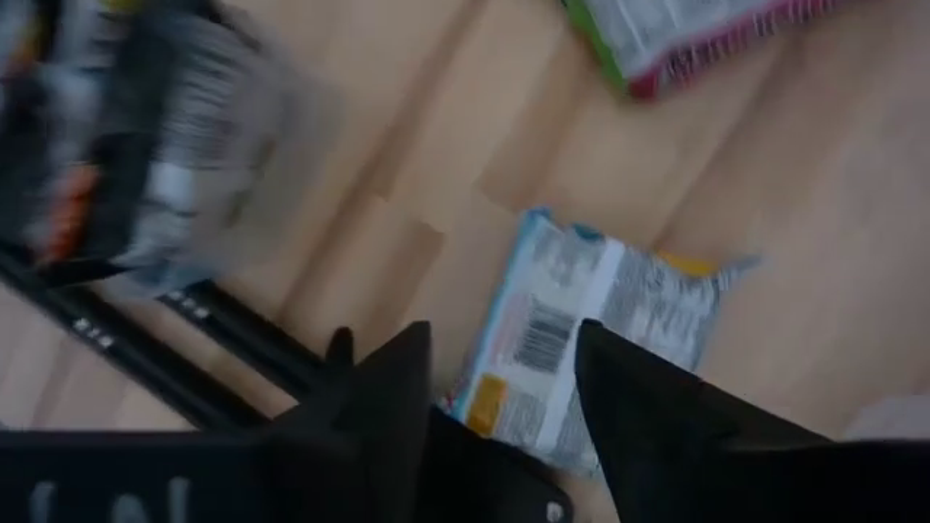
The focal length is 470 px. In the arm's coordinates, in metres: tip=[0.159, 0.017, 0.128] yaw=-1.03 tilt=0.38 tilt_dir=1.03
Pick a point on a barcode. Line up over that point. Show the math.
Barcode: pixel (550, 324)
Spot straight below the gripper: (535, 303)
Offset right in the image ≈ 0.007 m
Offset up in the image ≈ -0.010 m
Image right, in the arm's axes = (cos(yaw), sin(yaw)) = (cos(-1.03), sin(-1.03)) = (0.515, -0.857)
Image up, in the arm's axes = (-sin(yaw), cos(yaw)) = (0.857, 0.515)
Move = offset right × image right + offset up × image up = 0.007 × (0.515, -0.857) + (-0.010) × (0.857, 0.515) = (-0.005, -0.011) m
Goal = tip + move = (0.159, 0.017) + (-0.005, -0.011) = (0.154, 0.006) m
Length of the move = √((-0.005)² + (-0.011)²) = 0.012 m
Lined up to begin with (within 0.02 m)? 0.012 < 0.02, so yes
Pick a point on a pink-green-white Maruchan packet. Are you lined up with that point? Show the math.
Pink-green-white Maruchan packet: pixel (660, 38)
Spot straight below the gripper: (535, 303)
Offset right in the image ≈ 0.053 m
Offset up in the image ≈ 0.113 m
Image right, in the arm's axes = (cos(yaw), sin(yaw)) = (cos(-1.03), sin(-1.03)) = (0.515, -0.857)
Image up, in the arm's axes = (-sin(yaw), cos(yaw)) = (0.857, 0.515)
Move = offset right × image right + offset up × image up = 0.053 × (0.515, -0.857) + 0.113 × (0.857, 0.515) = (0.124, 0.013) m
Goal = tip + move = (0.159, 0.017) + (0.124, 0.013) = (0.283, 0.030) m
Length of the move = √(0.124² + 0.013²) = 0.125 m
Lined up (within 0.02 m)? 0.125 ≥ 0.02, so no
